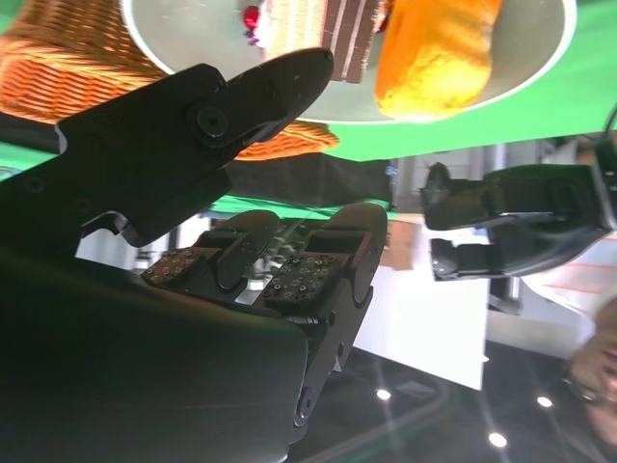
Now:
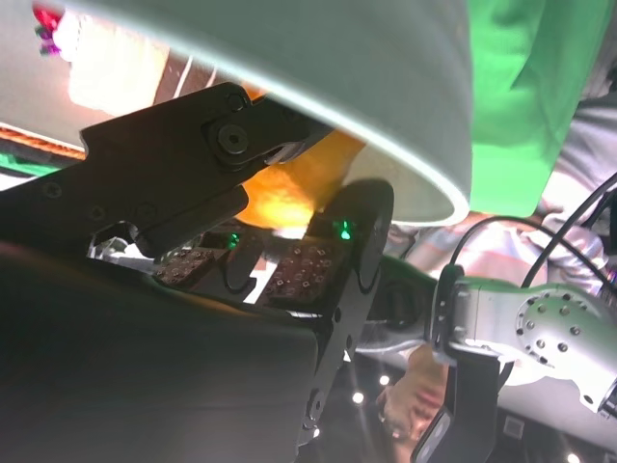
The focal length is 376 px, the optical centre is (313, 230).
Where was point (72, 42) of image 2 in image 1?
[264, 27]
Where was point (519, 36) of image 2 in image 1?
out of view
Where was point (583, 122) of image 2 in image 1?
out of view
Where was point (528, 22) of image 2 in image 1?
out of view
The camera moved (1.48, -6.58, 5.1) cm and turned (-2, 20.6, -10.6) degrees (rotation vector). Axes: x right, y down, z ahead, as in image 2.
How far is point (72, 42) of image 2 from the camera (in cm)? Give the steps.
Same point in image 1: (264, 27)
Lens distortion: small
Without the rotation = (264, 27) rotated by (2, -20.6, 10.6) degrees = (158, -32)
Parallax in x = 158 - 72 = 86 px
Pixels from centre = 158 - 313 = -155 px
Depth = (focal length * move right - pixels from centre * move ahead) / parallax = (376 * 1.48 - (-155) * 5.1) / 86 = (556.48 - (-790.5)) / 86 = 1346.98 / 86 = 15.7 cm
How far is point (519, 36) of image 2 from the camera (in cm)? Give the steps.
Same point in image 1: out of view, so can't triangulate
Depth: about 19.3 cm
